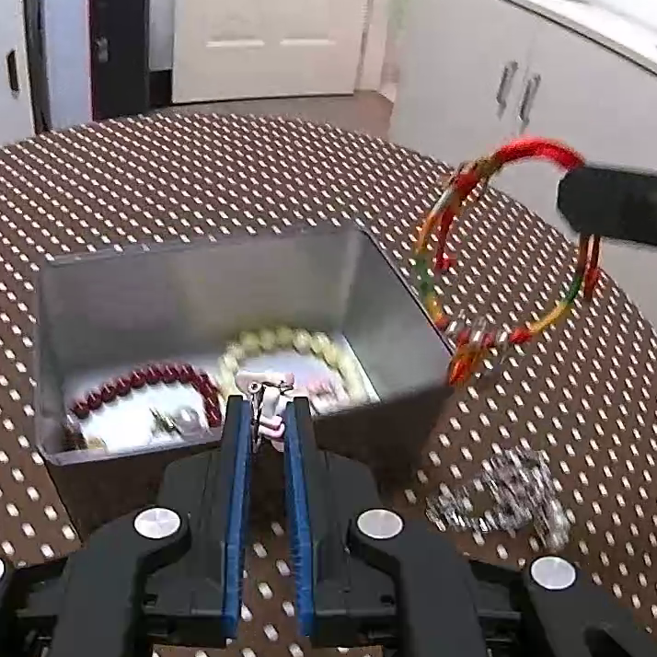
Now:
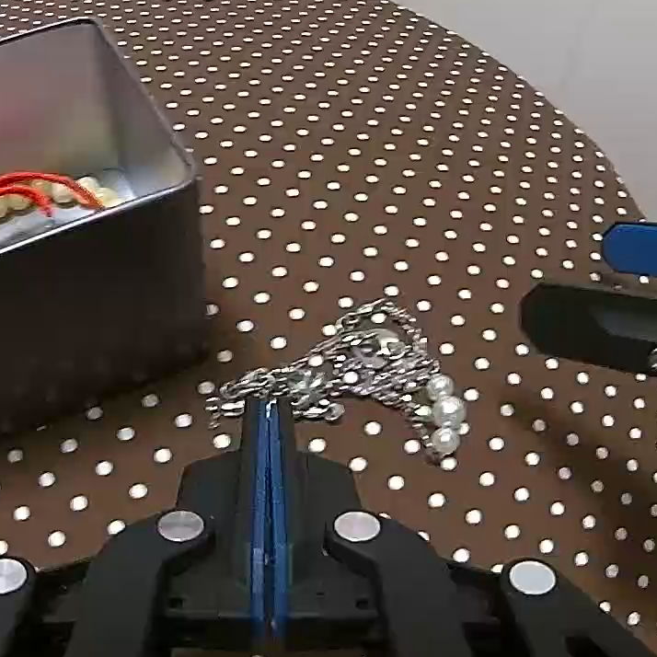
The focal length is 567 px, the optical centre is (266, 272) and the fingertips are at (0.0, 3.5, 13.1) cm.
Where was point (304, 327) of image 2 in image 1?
[471, 461]
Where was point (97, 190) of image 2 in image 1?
[329, 345]
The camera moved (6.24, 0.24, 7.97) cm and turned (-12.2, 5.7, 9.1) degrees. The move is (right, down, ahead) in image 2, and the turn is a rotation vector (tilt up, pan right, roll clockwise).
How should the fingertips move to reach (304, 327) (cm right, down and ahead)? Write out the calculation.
In image 1: (471, 461)
Lens distortion: too large to triangulate
Depth by eye ≈ 16.9 cm
Right of the camera = (x - centre x) × depth / focal length = (304 - 266) × 16.9 / 567 = 1.1 cm
Down from the camera = (y - centre y) × depth / focal length = (327 - 272) × 16.9 / 567 = 1.6 cm
Offset = (right, down, depth) - fingertips = (1.1, 1.6, 16.9) - (0.0, 3.5, 13.1) = (1.1, -1.9, 3.8) cm
Is that point where the fingertips would close? no
